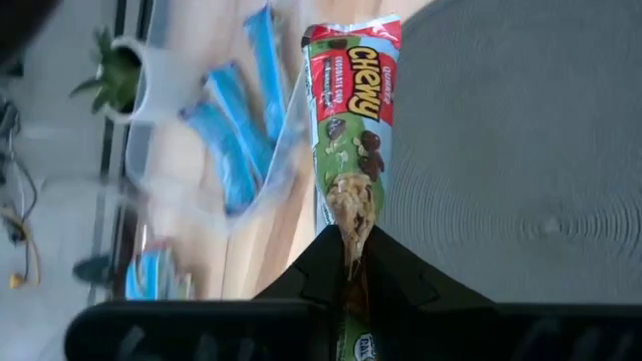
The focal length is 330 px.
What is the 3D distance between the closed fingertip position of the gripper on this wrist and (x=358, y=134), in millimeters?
35

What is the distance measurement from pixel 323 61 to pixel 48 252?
2.72 m

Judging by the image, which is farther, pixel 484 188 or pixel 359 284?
pixel 484 188

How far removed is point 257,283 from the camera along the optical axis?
0.36 meters

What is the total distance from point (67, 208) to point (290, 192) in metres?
2.22

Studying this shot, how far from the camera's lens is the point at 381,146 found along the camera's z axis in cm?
10.7

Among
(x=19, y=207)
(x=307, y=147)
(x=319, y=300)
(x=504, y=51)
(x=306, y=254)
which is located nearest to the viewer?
(x=319, y=300)

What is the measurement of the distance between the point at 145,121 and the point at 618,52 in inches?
14.99

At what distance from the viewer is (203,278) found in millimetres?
394

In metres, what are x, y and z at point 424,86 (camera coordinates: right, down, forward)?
(0.081, -0.077, 0.258)

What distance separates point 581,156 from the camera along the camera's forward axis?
22.1 centimetres

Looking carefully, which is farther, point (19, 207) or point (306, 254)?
point (19, 207)

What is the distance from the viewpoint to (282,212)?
0.34 metres

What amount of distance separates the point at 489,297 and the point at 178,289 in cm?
33.7

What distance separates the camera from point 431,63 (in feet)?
0.83

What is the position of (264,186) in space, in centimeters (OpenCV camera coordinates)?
(-5.4, 0.2, 29.8)

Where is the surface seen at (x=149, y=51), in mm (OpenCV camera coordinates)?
(-158, -121, 294)

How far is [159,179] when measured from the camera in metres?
0.41

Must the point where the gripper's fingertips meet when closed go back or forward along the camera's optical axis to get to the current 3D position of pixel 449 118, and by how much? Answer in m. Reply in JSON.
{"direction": "forward", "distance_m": 0.144}

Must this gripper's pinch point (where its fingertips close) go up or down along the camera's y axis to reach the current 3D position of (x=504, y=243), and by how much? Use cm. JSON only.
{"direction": "down", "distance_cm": 2.7}

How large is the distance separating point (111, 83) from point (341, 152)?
291mm

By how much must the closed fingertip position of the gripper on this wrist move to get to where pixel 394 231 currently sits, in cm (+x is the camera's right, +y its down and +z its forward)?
(5.2, 2.3, 17.4)

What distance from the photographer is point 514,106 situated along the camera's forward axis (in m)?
0.23

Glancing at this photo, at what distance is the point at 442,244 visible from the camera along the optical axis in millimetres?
267

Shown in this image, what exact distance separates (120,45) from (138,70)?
0.03 metres

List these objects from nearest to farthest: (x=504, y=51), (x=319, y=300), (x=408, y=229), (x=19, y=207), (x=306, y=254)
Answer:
1. (x=319, y=300)
2. (x=306, y=254)
3. (x=504, y=51)
4. (x=408, y=229)
5. (x=19, y=207)

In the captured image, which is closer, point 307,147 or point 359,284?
point 359,284
